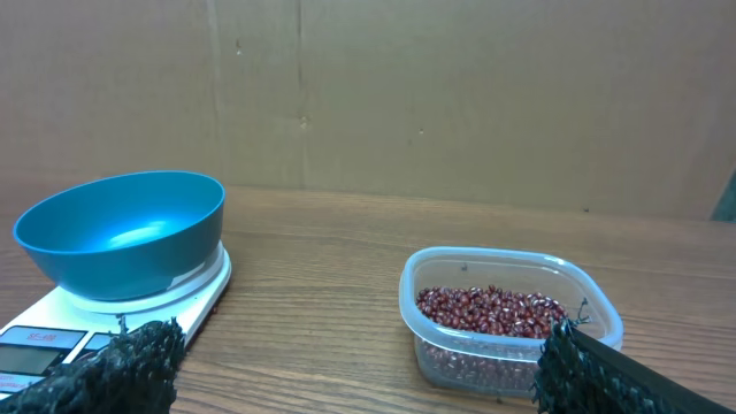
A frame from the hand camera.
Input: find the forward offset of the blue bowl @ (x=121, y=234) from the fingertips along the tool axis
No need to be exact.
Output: 11 in
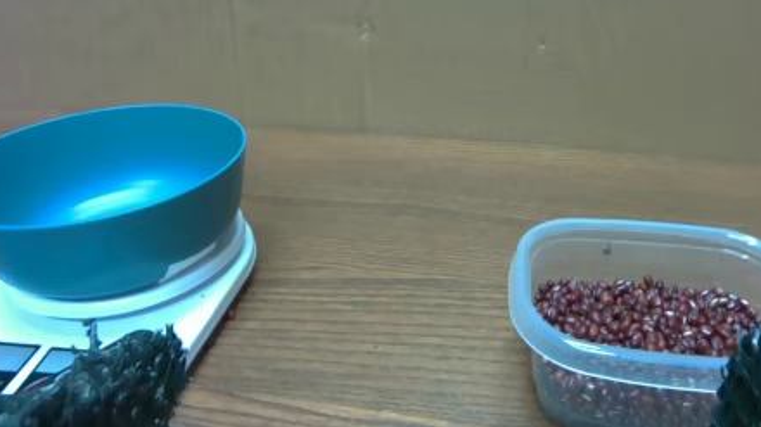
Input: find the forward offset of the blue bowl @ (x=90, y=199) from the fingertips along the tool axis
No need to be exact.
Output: 11 in
